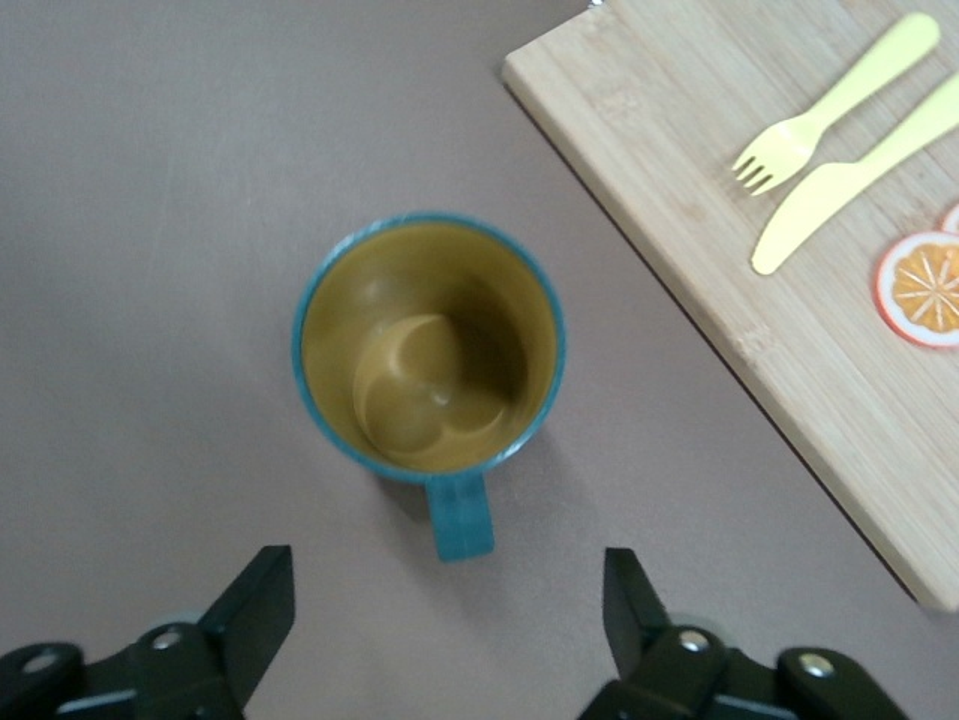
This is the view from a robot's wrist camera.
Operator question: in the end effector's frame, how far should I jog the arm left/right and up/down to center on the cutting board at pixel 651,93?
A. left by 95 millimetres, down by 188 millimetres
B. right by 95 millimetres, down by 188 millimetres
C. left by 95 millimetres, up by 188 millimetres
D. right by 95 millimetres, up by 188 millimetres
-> D
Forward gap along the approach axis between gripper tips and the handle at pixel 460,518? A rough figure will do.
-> 14 millimetres
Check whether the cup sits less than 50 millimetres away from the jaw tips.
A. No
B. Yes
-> A
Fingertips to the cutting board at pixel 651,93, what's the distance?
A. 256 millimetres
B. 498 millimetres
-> A
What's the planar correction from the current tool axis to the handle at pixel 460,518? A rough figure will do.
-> right by 3 millimetres, up by 15 millimetres
